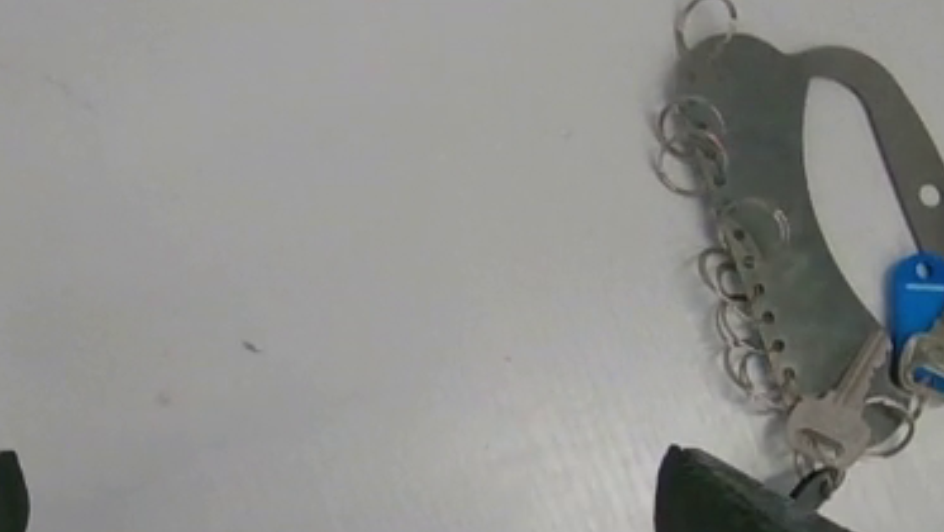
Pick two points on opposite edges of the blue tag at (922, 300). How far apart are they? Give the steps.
True span ≈ 2.7 cm
Opposite edges: (922, 252), (922, 333)
Apparent span = 333 - 252 = 81 px
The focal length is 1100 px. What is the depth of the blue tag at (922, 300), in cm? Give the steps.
Depth = focal length · true span / apparent span = 1100 · 2.7 / 81 = 36.7 cm
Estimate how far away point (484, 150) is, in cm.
38.5
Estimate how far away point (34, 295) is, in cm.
39.7
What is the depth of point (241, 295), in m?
0.389
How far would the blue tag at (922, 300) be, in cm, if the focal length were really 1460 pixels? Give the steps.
Depth = focal length · true span / apparent span = 1460 · 2.7 / 81 = 48.7 cm
